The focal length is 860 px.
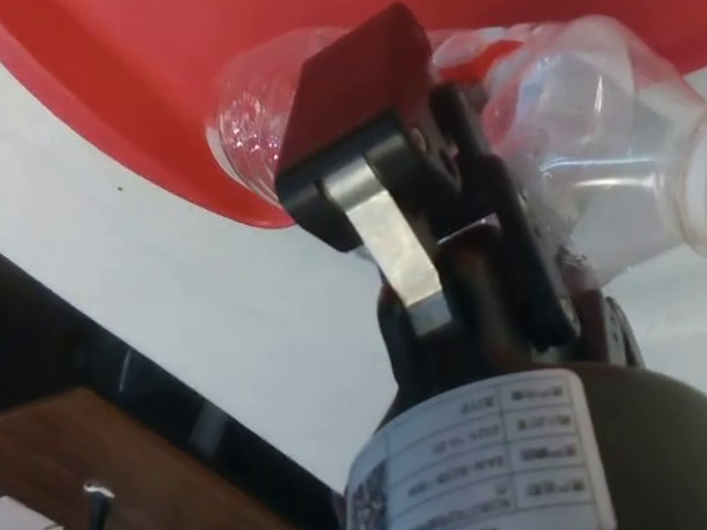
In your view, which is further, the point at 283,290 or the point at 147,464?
the point at 147,464

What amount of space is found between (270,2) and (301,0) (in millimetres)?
15

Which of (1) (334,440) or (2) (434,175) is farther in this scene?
(1) (334,440)

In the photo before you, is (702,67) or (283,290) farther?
(283,290)

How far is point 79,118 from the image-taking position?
439 mm

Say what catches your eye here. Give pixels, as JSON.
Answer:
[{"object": "white paper sticker", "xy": [489, 467]}]

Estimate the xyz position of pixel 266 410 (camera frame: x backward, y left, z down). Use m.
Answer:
(-0.710, 0.071, 0.120)

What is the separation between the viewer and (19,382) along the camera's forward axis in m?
0.931

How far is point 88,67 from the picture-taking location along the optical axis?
0.431m

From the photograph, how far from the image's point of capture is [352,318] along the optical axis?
0.574 metres

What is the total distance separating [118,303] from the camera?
0.627m

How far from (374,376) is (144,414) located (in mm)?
342

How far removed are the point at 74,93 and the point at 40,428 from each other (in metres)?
0.612

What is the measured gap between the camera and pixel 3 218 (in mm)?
582

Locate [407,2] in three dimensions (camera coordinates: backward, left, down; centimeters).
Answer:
(-37.1, -2.4, -11.4)

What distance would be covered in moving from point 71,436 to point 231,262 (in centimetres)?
47.9

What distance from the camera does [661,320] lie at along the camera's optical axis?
0.496 metres

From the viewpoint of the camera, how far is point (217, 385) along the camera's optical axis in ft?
2.279
